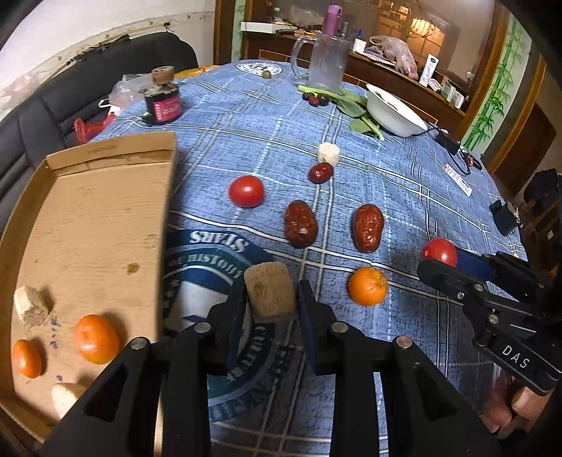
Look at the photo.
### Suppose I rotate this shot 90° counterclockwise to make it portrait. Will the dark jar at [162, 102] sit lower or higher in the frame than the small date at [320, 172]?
lower

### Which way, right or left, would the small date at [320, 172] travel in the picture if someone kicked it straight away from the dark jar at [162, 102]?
right

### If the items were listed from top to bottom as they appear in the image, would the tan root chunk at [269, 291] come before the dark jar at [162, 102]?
no

